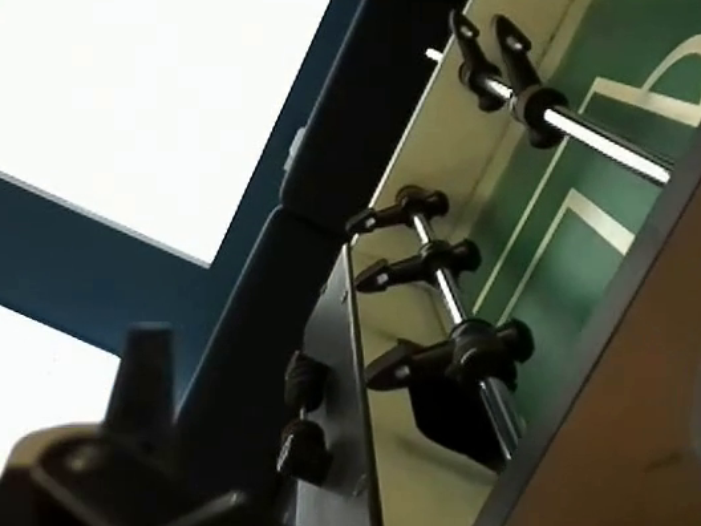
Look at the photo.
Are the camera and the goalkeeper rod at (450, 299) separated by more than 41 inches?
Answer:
No
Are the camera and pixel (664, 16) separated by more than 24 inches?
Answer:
Yes
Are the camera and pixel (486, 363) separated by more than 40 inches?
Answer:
No
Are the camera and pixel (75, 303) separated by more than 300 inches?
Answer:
No
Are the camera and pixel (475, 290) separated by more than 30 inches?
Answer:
Yes
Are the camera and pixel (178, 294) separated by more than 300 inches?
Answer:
No
